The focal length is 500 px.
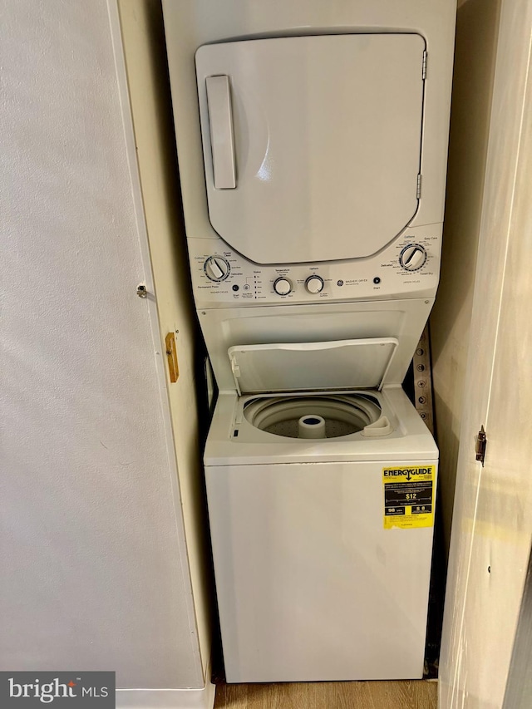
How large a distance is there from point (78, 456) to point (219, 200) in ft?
2.21

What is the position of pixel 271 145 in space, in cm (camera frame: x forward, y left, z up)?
(111, -1, 46)

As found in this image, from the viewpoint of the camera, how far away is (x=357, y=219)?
1.18 metres

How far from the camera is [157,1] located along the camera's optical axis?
3.67ft

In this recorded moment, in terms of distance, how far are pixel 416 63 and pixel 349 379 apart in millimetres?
809

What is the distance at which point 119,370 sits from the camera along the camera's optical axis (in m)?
1.07

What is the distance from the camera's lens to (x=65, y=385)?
109 cm

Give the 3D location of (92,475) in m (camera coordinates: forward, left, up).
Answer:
(1.16, 0.40, -0.28)

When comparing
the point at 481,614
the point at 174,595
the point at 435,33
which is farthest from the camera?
the point at 174,595

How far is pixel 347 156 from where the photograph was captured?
1.12 m

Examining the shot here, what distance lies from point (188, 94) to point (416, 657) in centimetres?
158

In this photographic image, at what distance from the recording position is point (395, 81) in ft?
3.54

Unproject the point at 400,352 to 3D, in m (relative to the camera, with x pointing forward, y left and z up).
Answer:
(1.40, -0.37, 0.01)

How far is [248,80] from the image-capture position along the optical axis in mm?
1078

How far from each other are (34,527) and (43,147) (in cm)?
86

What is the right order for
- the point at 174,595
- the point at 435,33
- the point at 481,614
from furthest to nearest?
the point at 174,595 → the point at 435,33 → the point at 481,614

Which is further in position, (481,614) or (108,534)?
(108,534)

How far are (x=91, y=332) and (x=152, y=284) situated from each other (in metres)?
0.17

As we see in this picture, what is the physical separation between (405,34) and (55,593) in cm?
155

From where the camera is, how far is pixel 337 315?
132cm

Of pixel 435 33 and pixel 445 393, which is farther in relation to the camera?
pixel 445 393

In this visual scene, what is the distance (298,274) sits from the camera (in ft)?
4.06

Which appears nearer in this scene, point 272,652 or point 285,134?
point 285,134
